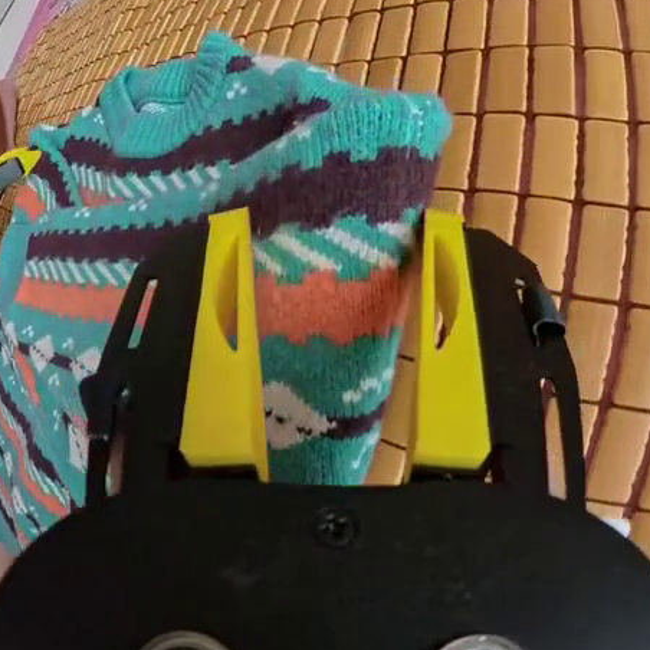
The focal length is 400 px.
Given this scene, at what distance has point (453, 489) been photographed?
57 millimetres

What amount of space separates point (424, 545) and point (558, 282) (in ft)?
0.52

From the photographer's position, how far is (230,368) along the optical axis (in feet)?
0.26

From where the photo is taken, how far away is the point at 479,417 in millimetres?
71

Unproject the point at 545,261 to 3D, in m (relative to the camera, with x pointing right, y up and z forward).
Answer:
(0.105, 0.026, 0.175)

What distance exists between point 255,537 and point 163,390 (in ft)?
0.12

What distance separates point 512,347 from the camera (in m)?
0.08

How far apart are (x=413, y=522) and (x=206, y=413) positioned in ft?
0.13

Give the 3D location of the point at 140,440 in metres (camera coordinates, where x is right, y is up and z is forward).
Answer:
(-0.032, -0.022, 0.069)

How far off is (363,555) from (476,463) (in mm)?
26

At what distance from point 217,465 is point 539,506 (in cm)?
5.1

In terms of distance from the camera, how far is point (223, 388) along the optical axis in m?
0.08

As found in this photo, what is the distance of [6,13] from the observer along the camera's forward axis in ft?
2.61

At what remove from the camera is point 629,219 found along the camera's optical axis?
0.15 meters

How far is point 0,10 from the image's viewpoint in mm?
777

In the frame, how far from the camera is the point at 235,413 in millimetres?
74

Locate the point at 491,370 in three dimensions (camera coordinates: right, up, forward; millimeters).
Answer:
(32, -10, 77)
